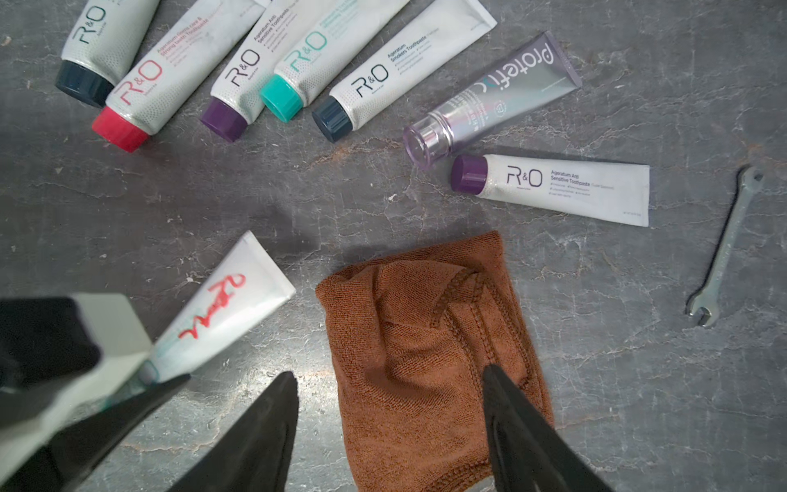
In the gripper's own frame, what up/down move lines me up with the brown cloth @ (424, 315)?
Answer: down 3.1 cm
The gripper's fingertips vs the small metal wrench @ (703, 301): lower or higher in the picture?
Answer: lower
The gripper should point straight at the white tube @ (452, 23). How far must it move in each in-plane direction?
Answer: right 5.2 cm and up 13.7 cm
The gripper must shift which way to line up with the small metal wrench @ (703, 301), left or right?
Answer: right
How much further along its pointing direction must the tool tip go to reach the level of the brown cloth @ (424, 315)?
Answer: 7.7 cm
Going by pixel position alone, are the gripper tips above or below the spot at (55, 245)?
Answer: below
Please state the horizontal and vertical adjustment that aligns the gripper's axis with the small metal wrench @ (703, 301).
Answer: right 27.1 cm and down 6.2 cm
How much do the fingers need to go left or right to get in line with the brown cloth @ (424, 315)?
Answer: right 2.2 cm
